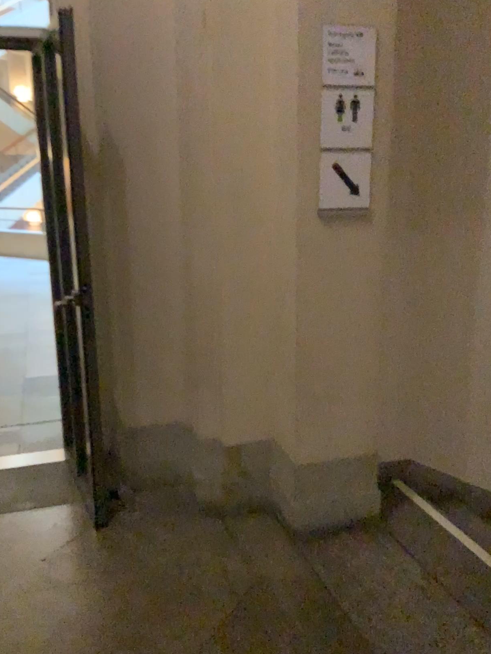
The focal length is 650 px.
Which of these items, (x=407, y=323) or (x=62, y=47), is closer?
(x=62, y=47)

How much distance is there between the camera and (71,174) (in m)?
2.54

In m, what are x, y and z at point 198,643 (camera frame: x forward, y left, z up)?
(2.14, 0.16, -1.06)

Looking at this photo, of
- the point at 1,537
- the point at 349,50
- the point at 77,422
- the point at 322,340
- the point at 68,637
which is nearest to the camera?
the point at 68,637

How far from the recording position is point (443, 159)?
9.90 feet

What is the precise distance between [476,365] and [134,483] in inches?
72.9

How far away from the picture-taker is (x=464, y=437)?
3418 mm

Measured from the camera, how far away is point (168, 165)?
293 centimetres

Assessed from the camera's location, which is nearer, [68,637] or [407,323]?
[68,637]

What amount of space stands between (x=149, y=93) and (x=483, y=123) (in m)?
1.53

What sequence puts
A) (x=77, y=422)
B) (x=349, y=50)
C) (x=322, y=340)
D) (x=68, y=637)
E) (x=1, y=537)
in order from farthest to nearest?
1. (x=77, y=422)
2. (x=1, y=537)
3. (x=322, y=340)
4. (x=349, y=50)
5. (x=68, y=637)

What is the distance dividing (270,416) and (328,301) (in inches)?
24.7

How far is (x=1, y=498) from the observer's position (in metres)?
3.14

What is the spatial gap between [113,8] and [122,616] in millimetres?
2384

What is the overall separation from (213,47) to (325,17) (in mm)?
468

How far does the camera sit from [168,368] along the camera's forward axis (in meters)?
3.14

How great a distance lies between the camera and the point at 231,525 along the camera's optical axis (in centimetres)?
287

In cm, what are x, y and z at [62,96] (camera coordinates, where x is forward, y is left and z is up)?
(245, 68, 86)

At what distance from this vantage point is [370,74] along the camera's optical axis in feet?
7.93

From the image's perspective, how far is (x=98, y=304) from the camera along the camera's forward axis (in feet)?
9.78

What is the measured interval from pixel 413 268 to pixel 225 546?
1546mm

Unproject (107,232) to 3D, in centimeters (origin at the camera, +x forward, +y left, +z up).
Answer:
(291, 61, 42)

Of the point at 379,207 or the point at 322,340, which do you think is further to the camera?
the point at 379,207
